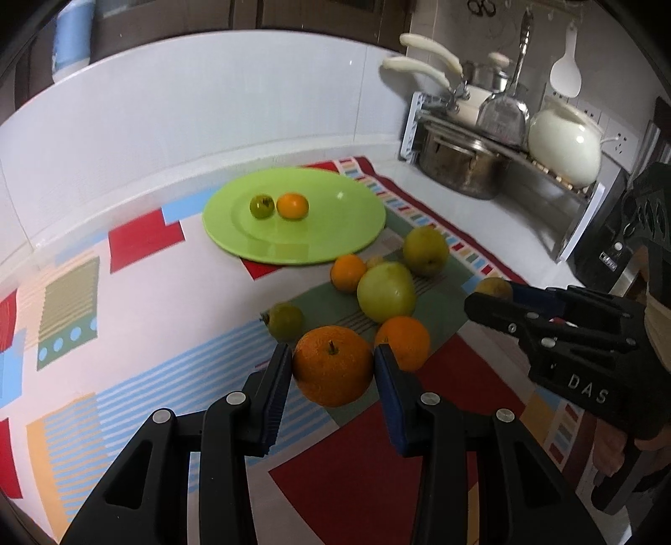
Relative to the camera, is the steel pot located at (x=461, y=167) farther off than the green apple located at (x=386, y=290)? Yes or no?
Yes
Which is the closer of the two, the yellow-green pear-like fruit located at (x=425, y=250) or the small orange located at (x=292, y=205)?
The yellow-green pear-like fruit
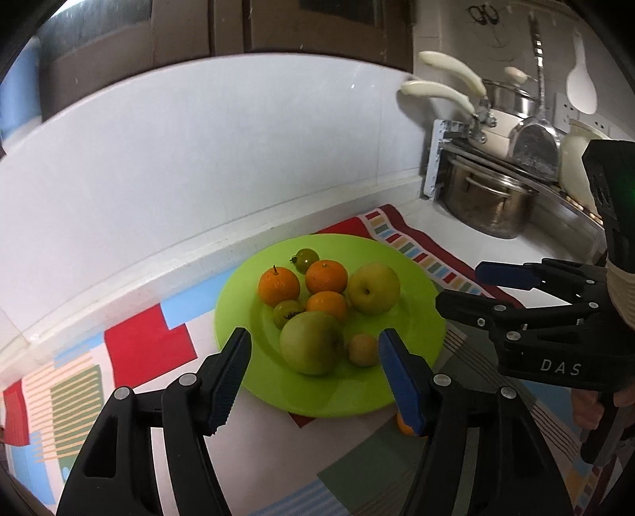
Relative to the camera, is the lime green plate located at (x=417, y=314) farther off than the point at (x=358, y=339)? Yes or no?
Yes
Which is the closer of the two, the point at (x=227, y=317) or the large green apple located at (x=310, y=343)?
The large green apple located at (x=310, y=343)
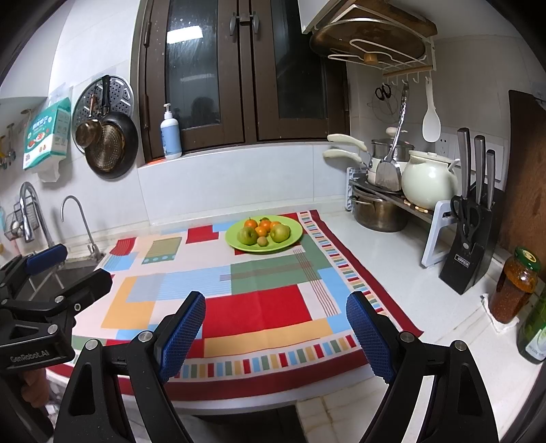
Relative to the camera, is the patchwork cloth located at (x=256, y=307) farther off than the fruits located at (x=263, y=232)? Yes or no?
No
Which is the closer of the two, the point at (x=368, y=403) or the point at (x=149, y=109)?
The point at (x=368, y=403)
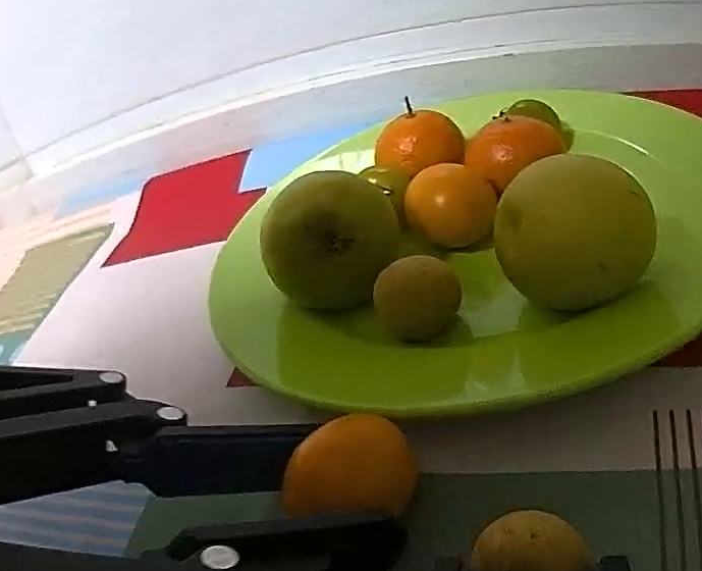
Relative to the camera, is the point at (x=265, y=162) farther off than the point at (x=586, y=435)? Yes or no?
Yes
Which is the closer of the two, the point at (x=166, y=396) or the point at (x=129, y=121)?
The point at (x=166, y=396)
